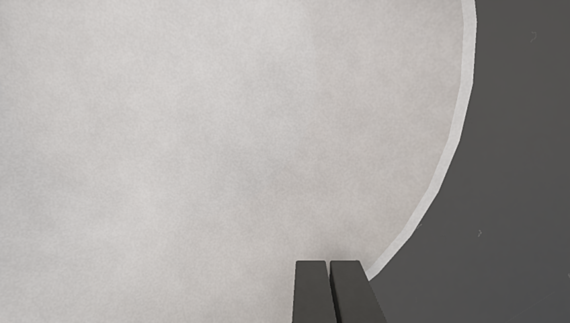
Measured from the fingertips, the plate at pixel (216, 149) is 5.3 cm away.
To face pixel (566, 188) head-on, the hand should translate 8.5 cm right and 2.0 cm up.
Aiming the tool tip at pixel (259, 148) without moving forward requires 2.0 cm left and 3.6 cm up.
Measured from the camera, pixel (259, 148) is 11.0 cm away.
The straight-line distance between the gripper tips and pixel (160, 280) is 5.2 cm.
